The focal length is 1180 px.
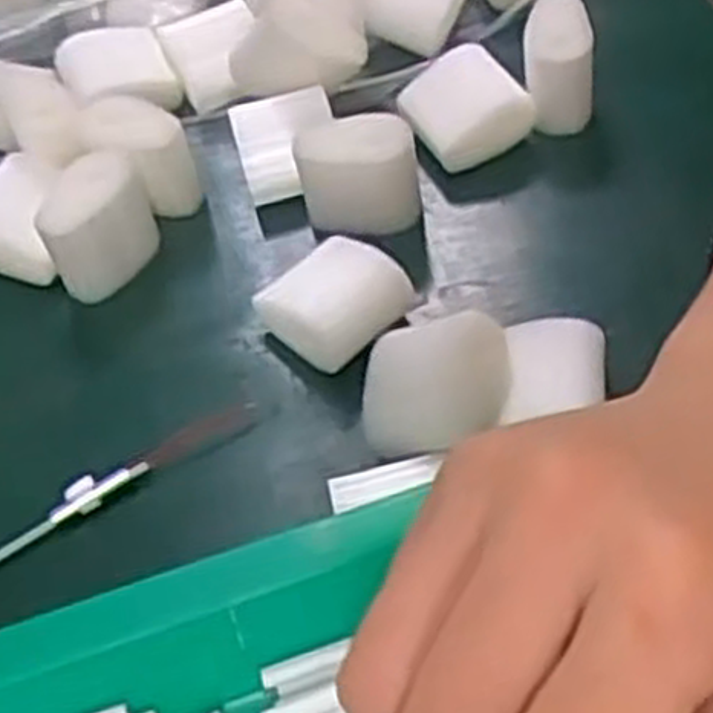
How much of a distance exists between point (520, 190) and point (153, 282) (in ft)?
0.402

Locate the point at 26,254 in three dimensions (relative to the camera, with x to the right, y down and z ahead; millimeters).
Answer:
(-102, -32, 375)

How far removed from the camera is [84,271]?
370 millimetres

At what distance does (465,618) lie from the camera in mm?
183

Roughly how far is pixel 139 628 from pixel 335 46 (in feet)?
0.676

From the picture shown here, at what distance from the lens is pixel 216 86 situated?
0.413m

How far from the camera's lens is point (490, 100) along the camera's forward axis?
0.384m

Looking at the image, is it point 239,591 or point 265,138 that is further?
point 265,138

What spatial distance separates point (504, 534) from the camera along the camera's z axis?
0.184m

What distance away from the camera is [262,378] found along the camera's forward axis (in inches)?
13.76

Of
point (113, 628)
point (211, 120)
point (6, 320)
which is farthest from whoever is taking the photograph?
point (211, 120)

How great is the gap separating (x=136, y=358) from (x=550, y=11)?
0.570 feet

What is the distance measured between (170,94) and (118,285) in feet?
0.265

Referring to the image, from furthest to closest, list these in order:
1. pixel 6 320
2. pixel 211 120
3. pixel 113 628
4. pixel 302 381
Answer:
pixel 211 120 > pixel 6 320 > pixel 302 381 > pixel 113 628

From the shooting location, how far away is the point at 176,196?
1.290 ft

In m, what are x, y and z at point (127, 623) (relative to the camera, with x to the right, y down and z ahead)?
(-0.051, 0.060, 0.277)

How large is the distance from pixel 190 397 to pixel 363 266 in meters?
0.062

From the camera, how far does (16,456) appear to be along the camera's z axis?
34.9 centimetres

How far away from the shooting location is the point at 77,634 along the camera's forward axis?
0.276m

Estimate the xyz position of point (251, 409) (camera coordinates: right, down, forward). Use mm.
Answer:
(-29, 15, 342)

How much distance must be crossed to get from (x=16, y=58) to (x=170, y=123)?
0.094m

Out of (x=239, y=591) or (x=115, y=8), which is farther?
(x=115, y=8)

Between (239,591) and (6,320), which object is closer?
(239,591)
